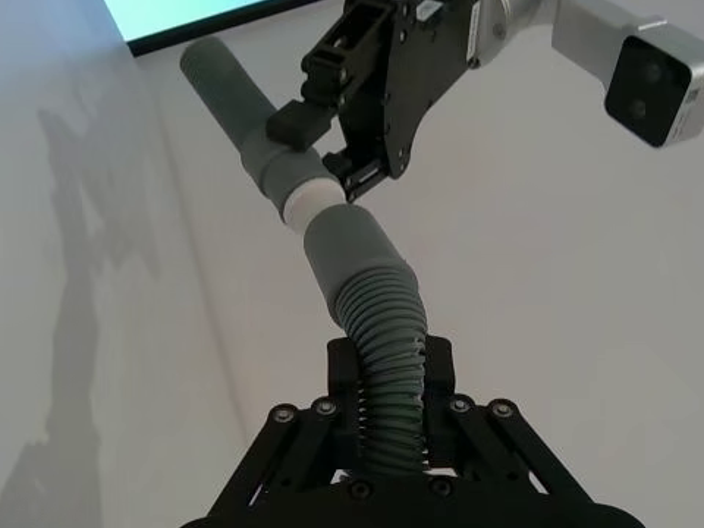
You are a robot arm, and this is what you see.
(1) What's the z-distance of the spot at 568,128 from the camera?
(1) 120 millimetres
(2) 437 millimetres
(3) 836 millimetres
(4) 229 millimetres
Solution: (3)
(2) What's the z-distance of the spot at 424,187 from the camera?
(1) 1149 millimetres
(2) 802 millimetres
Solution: (2)
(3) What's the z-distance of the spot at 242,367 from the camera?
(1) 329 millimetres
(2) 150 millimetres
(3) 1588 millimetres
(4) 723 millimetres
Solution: (4)
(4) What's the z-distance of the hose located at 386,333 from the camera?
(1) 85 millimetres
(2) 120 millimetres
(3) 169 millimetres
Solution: (3)
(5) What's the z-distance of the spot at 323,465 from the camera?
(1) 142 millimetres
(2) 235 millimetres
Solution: (1)
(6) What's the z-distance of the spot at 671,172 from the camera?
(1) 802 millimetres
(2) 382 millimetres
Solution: (1)
